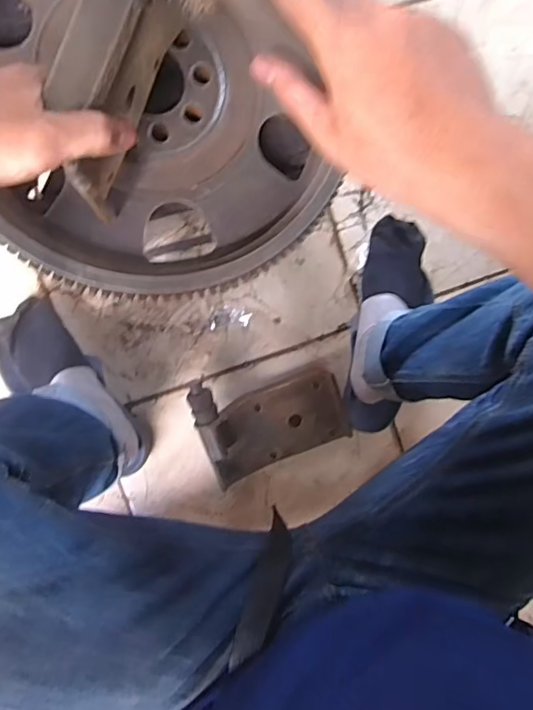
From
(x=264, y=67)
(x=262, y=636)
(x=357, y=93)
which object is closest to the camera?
(x=357, y=93)

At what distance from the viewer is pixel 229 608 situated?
0.407m

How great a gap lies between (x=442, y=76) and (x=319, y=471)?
24.16 inches

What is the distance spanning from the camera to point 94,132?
0.272m

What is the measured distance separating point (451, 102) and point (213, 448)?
53.9cm

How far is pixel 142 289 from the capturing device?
0.390m

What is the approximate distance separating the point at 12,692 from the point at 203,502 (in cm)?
45.7

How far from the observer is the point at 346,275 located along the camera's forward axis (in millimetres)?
753

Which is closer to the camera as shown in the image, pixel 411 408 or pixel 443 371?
pixel 443 371

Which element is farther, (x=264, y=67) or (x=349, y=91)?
(x=264, y=67)

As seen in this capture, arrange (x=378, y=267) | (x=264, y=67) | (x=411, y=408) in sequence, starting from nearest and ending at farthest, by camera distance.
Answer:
(x=264, y=67) → (x=378, y=267) → (x=411, y=408)

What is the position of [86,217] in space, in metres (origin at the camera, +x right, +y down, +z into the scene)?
(-0.135, -0.103, 0.390)

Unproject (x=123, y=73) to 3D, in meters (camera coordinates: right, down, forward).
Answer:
(-0.082, -0.162, 0.300)

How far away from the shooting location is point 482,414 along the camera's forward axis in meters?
0.403

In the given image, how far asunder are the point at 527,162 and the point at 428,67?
61 millimetres

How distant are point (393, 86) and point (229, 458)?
555mm

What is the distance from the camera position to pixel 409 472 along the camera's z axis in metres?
0.455

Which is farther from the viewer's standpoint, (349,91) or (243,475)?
(243,475)

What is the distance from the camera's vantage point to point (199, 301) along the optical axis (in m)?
0.727

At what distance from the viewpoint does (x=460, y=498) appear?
41.5cm

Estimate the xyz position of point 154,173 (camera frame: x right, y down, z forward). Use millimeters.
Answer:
(-86, -139, 399)

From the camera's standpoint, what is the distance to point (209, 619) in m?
0.393

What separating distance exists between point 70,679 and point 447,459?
11.88 inches
